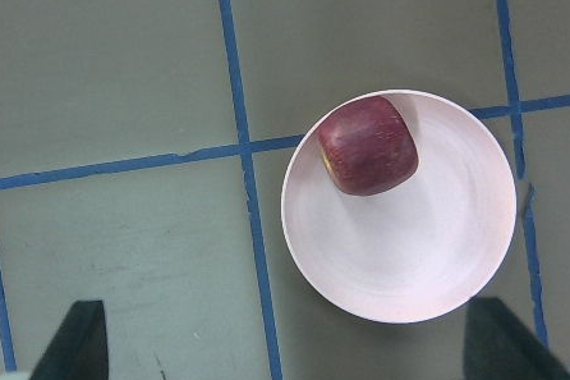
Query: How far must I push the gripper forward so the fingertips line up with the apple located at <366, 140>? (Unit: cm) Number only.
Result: 29.7
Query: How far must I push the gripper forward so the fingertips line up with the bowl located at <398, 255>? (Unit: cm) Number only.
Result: 35.2
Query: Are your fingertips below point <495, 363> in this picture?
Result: no
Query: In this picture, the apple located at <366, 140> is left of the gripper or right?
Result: right
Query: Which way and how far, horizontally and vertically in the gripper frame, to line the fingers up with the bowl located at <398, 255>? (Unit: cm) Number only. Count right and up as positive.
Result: [11.7, -11.0]
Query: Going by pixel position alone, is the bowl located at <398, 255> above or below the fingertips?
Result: above
